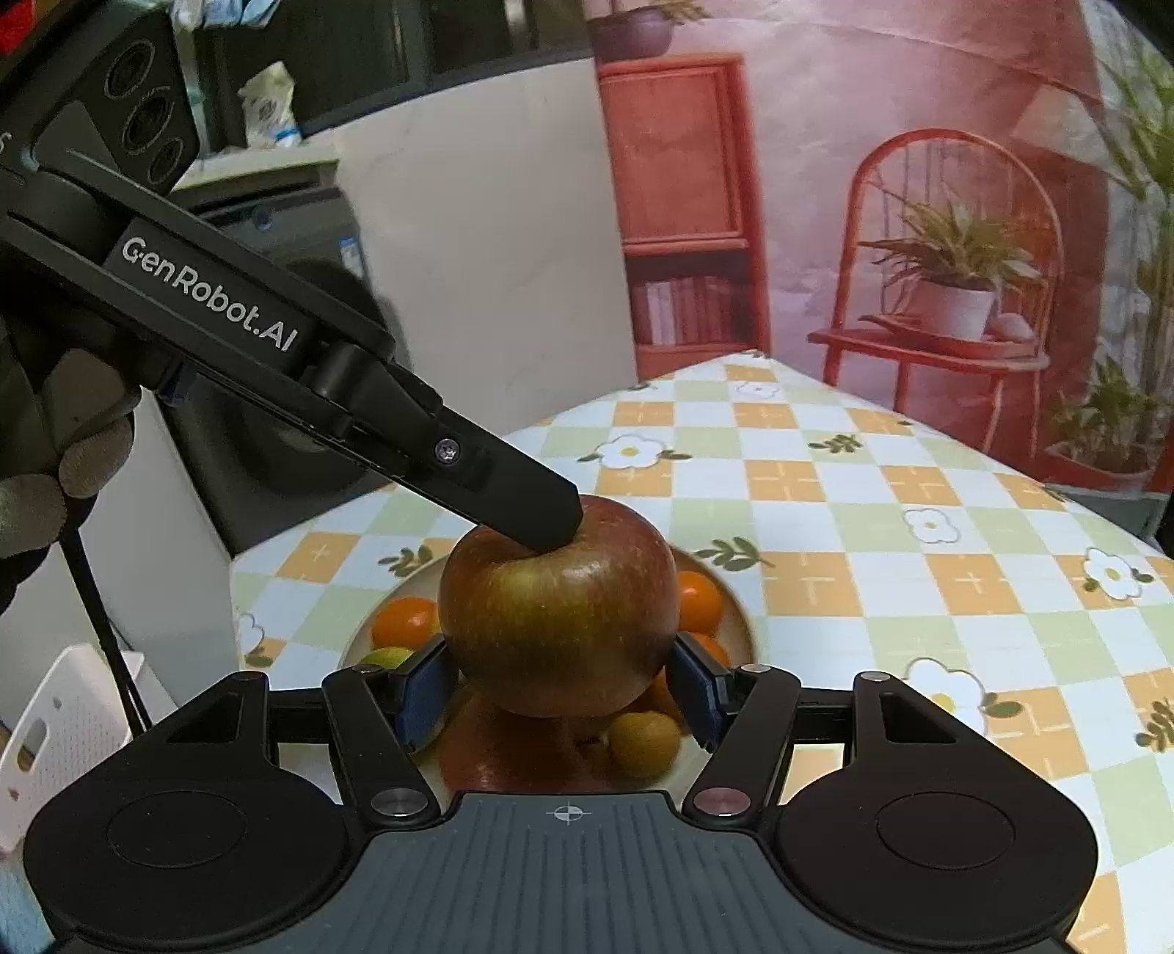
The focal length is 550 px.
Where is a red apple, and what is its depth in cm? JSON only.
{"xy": [572, 630], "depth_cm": 11.3}
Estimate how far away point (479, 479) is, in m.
0.114
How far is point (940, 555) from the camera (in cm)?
28.3
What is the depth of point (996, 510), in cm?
30.7
